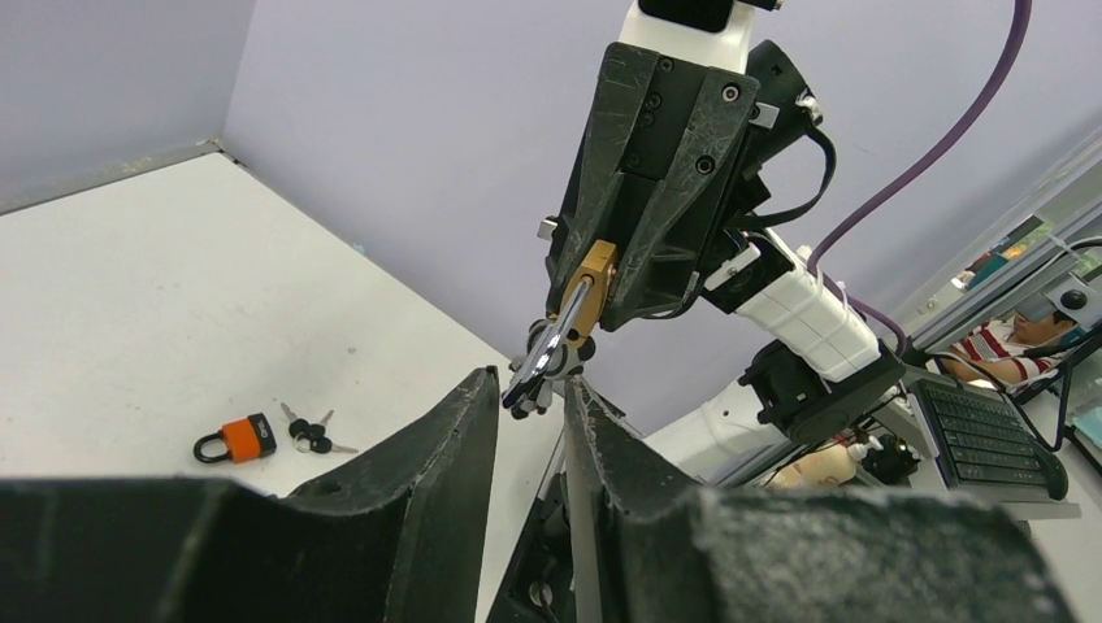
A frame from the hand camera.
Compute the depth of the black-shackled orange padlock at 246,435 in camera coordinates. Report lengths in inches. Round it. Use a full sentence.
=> The estimated depth of the black-shackled orange padlock at 246,435 from the camera is 23 in.
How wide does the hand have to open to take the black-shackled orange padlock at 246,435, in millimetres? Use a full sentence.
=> A grasp on the black-shackled orange padlock at 246,435 requires a jaw opening of about 44 mm.
